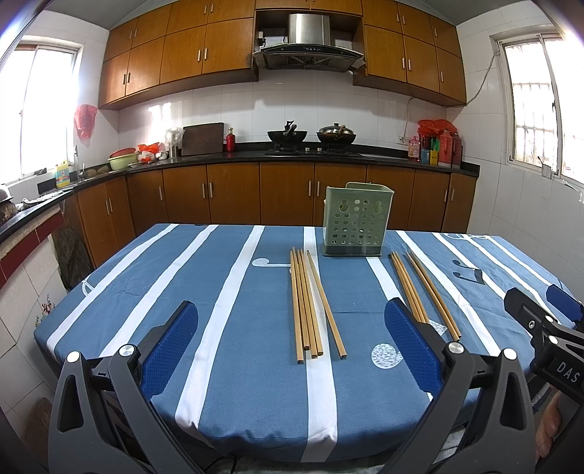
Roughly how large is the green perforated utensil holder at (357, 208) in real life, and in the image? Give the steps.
Actual span ≈ 15.6 cm
Opposite edges: (354, 256), (360, 182)
Apparent span = √((360 - 354)² + (256 - 182)²) = 74 px
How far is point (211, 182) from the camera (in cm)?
150.5
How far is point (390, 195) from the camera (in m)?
0.40
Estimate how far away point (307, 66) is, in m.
1.59
